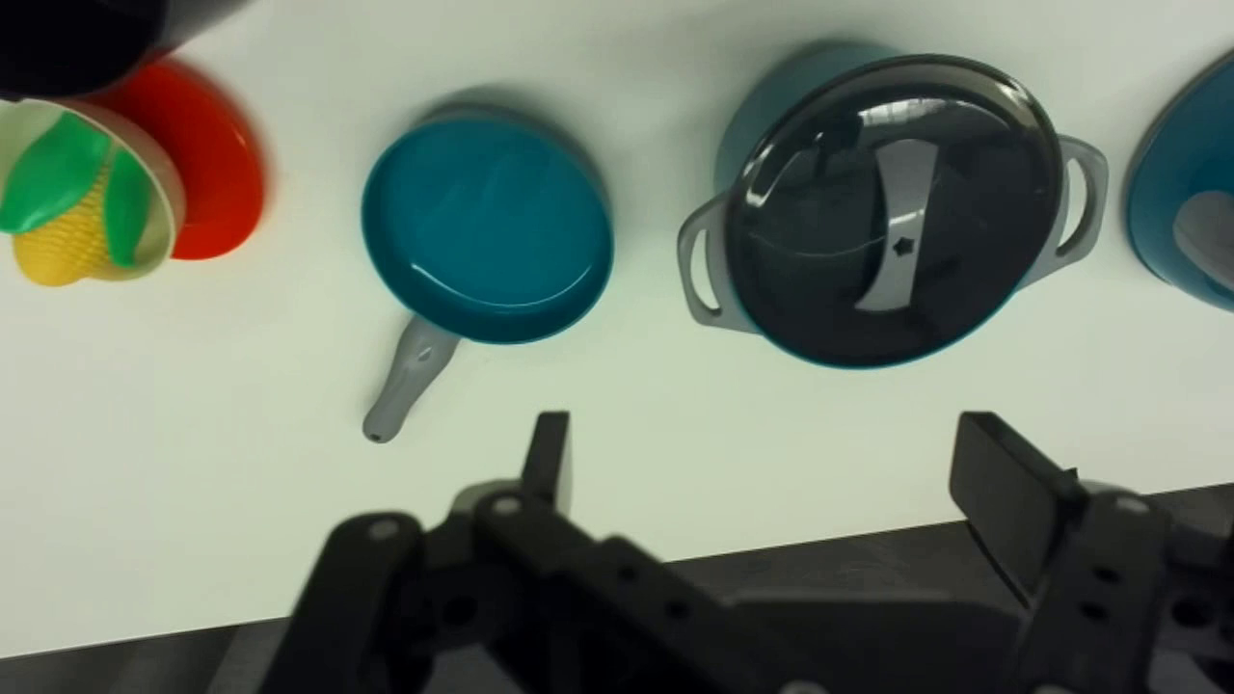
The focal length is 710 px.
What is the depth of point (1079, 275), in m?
0.359
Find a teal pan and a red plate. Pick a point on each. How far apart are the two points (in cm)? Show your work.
Teal pan: at (487, 226), depth ≈ 34.4 cm
Red plate: at (226, 165), depth ≈ 32.2 cm
Difference in the image plane ≈ 11.7 cm
Depth difference = 34.4 - 32.2 = 2.2 cm
Distance = sqrt(difference in the image plane^2 + depth difference^2) = sqrt(11.7^2 + 2.2^2) = 11.9 cm
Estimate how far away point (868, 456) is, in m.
0.434
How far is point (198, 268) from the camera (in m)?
0.362
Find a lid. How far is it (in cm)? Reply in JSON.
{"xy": [810, 222], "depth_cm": 23.7}
